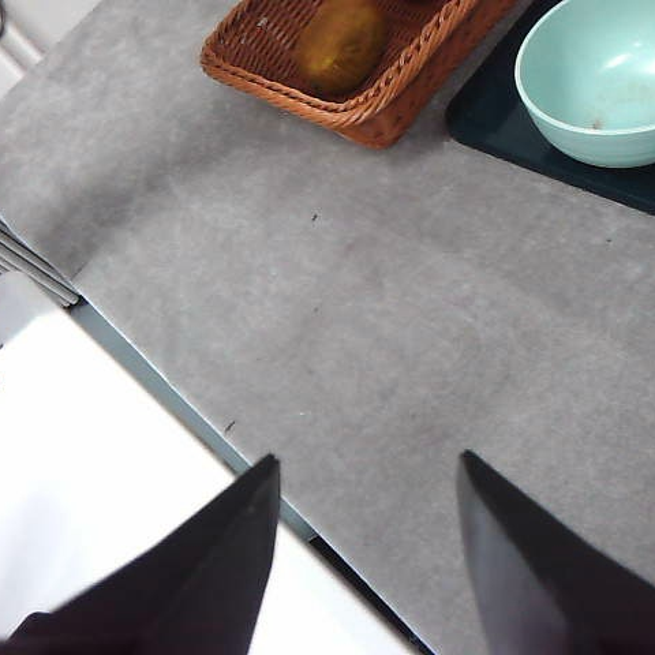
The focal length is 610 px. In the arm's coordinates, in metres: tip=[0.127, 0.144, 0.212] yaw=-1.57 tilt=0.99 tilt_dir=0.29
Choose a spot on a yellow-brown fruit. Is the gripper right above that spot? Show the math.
Yellow-brown fruit: at (339, 45)
Spot straight below the gripper: (537, 607)
Offset right in the image ~ -0.076 m
Offset up in the image ~ 0.359 m
Image right, in the arm's axes = (cos(yaw), sin(yaw)) = (cos(-1.57), sin(-1.57)) = (0.001, -1.000)
Image up, in the arm's axes = (-sin(yaw), cos(yaw)) = (1.000, 0.001)
Move = offset right * image right + offset up * image up = -0.076 * (0.001, -1.000) + 0.359 * (1.000, 0.001) = (0.359, 0.076) m
New position = tip + move = (0.127, 0.144) + (0.359, 0.076) = (0.486, 0.220) m
Length of the move = sqrt(0.359**2 + 0.076**2) = 0.367 m
Lined up (within 0.02 m)? 0.367 >= 0.02, so no
